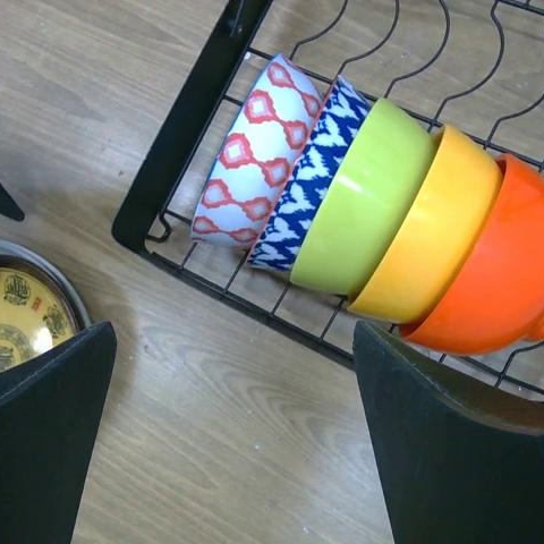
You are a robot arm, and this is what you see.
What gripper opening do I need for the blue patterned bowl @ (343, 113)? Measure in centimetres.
1.8 centimeters.
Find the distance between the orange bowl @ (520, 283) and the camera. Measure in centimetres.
19.6 centimeters.
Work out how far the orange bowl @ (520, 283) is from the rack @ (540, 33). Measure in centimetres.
21.0 centimeters.
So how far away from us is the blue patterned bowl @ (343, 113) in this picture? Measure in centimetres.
20.5 centimeters.
